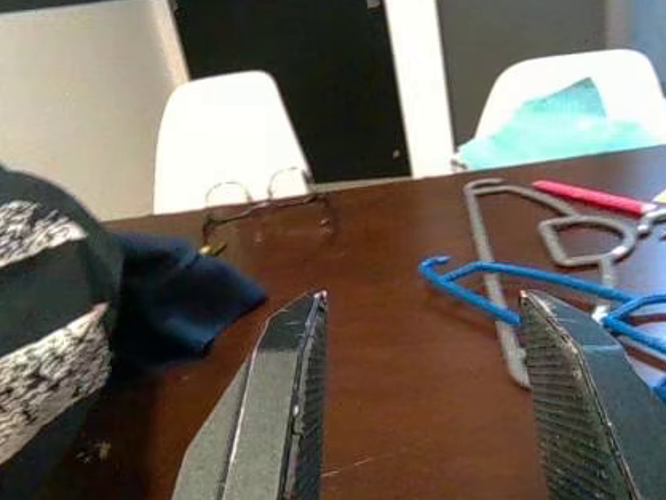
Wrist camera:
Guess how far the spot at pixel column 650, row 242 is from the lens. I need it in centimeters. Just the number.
45.7
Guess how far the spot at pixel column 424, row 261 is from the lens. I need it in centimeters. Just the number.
49.6
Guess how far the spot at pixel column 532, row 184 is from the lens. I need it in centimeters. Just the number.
61.0
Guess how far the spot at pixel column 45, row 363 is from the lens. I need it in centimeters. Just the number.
29.3
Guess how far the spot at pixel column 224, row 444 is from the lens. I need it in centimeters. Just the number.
7.7
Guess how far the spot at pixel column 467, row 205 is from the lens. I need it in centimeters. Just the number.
58.8
